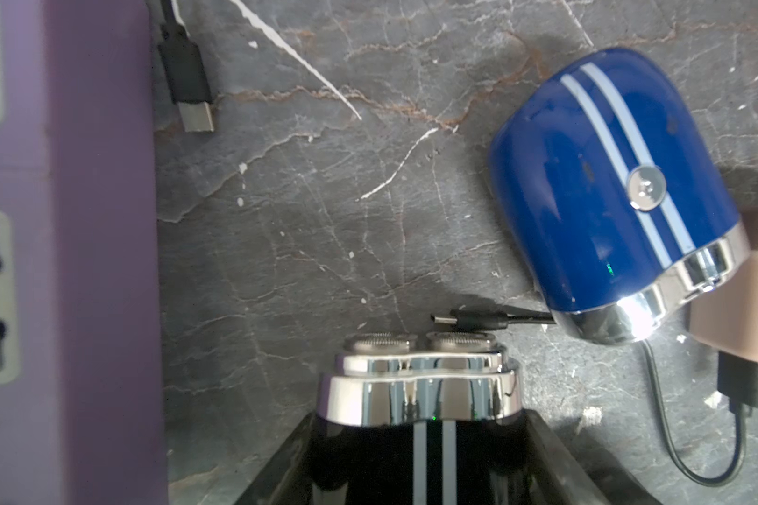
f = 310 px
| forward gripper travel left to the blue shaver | 0.5 inches. |
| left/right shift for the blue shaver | Right: 1.9 inches. |
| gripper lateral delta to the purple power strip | Left: 3.1 inches. |
